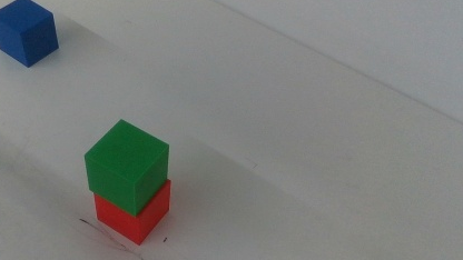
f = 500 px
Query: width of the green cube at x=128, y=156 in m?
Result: 0.069 m
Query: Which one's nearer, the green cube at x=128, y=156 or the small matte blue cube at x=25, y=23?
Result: the green cube
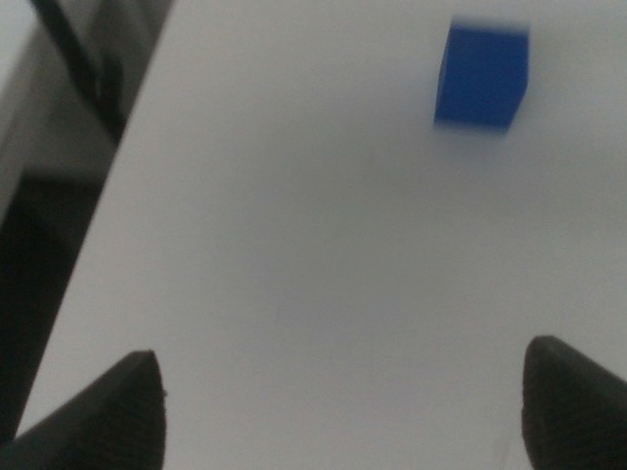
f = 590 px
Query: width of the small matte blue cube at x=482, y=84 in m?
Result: 0.049 m
